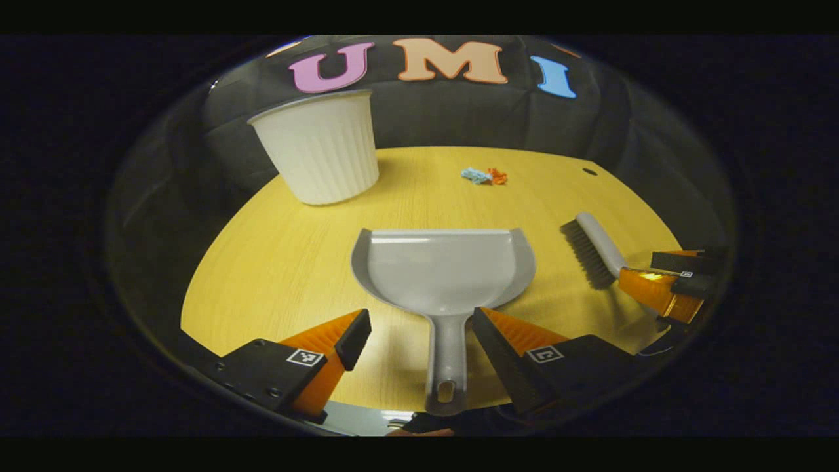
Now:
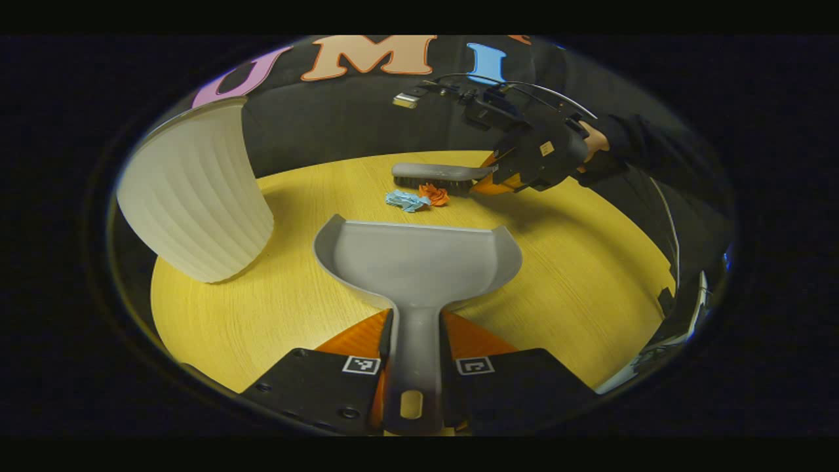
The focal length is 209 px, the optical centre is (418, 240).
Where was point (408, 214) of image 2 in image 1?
[475, 186]
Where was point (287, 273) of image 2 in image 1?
[382, 204]
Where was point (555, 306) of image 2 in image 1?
[570, 263]
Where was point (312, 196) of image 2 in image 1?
[408, 166]
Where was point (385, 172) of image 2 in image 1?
[466, 159]
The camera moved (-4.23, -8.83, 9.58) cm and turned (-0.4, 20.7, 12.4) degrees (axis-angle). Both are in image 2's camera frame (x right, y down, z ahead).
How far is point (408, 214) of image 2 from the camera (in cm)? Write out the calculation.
In image 1: (475, 186)
Lens distortion: too large to triangulate
Depth by eye ≈ 30.2 cm
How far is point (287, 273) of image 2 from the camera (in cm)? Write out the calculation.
In image 1: (382, 204)
Lens distortion: too large to triangulate
Depth by eye ≈ 20.6 cm
